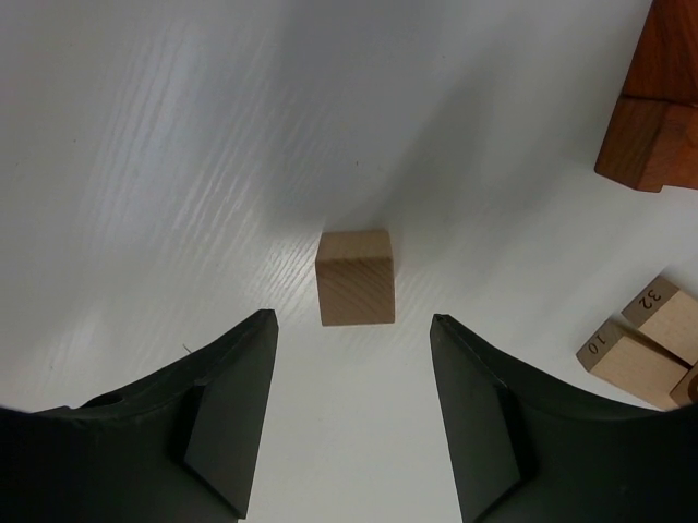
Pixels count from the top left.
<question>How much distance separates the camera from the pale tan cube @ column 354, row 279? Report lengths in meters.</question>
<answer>0.163 meters.</answer>
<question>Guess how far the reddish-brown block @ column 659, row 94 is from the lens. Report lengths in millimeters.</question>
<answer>144 millimeters.</answer>
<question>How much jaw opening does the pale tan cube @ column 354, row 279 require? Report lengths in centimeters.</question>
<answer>2.9 centimeters.</answer>
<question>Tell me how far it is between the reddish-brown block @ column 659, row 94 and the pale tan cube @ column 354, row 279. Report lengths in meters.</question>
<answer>0.123 meters.</answer>
